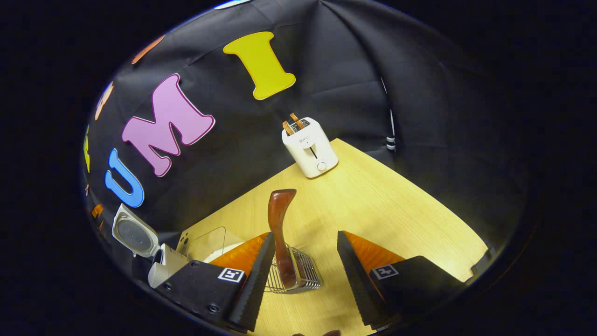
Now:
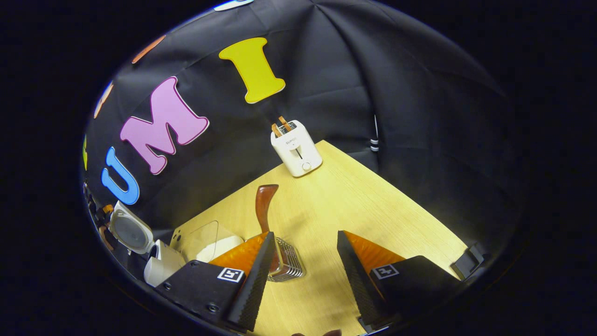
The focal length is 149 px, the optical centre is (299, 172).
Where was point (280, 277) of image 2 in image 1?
[296, 290]
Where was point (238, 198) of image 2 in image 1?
[248, 201]
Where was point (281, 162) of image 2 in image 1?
[293, 162]
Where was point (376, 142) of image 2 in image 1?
[392, 139]
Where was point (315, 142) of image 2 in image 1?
[330, 140]
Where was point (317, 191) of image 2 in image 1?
[334, 193]
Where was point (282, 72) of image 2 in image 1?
[292, 66]
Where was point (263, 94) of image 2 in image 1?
[273, 90]
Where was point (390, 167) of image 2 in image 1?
[407, 166]
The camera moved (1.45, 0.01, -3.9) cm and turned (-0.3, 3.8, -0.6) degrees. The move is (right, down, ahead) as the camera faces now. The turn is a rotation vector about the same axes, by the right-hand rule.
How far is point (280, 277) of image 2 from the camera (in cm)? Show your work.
In image 1: (296, 290)
Lens distortion: too large to triangulate
Estimated depth: about 19.7 cm
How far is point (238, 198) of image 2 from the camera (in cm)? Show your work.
In image 1: (248, 201)
Lens distortion: too large to triangulate
Estimated depth: about 61.3 cm
